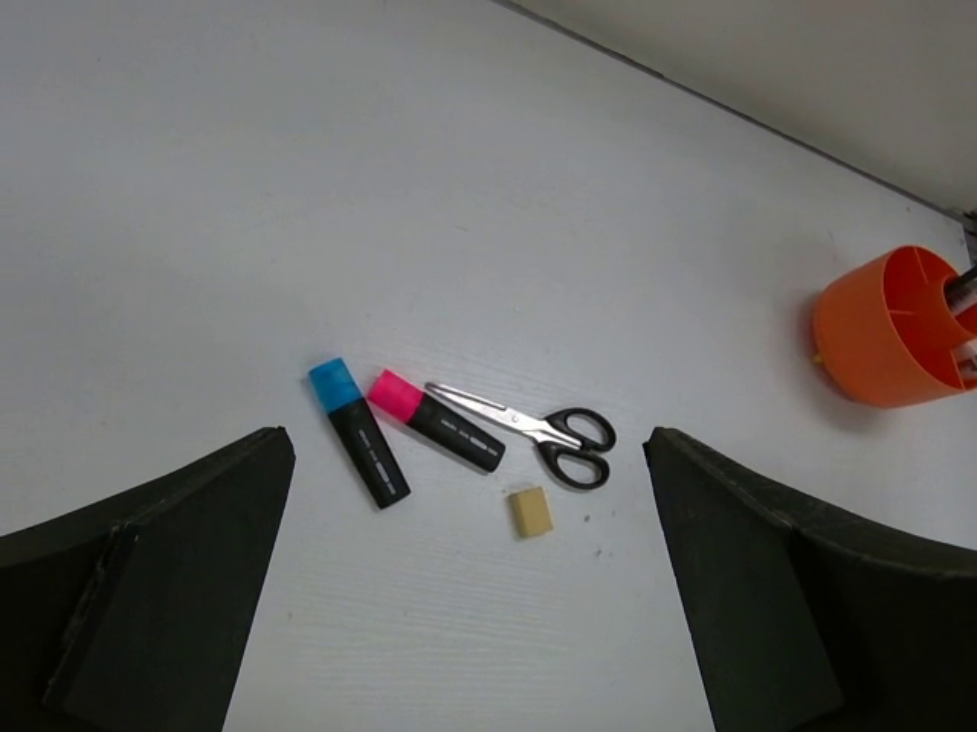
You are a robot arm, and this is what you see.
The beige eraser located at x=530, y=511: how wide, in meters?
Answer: Best guess: 0.029 m.
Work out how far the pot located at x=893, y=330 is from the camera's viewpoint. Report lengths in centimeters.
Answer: Close to 52.2 cm.
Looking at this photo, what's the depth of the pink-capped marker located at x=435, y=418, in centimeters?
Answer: Looks like 41.5 cm.
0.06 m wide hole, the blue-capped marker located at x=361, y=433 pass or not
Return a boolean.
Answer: True
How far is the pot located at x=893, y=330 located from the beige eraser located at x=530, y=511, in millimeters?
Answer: ~367 mm
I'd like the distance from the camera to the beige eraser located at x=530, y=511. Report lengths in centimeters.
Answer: 42.7 cm from the camera.
